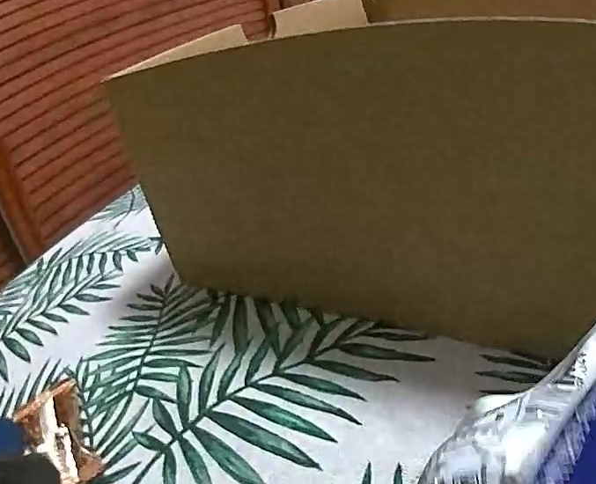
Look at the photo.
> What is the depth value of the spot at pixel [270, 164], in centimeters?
21 centimeters
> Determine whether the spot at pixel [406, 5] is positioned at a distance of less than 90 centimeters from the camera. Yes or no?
Yes
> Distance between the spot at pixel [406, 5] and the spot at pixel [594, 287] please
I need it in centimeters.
30 centimeters
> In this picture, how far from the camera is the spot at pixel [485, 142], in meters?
0.15 meters
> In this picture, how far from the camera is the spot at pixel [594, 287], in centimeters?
15 centimeters
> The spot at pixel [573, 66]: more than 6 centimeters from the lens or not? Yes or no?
Yes
